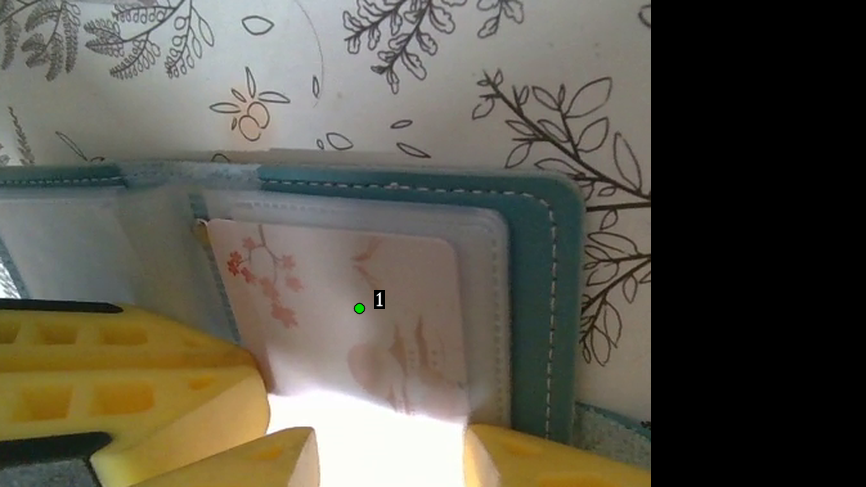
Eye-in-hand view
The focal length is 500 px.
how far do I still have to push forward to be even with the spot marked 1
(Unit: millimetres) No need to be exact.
9 millimetres
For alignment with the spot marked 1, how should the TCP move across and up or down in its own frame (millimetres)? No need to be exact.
6 millimetres left; 25 millimetres up
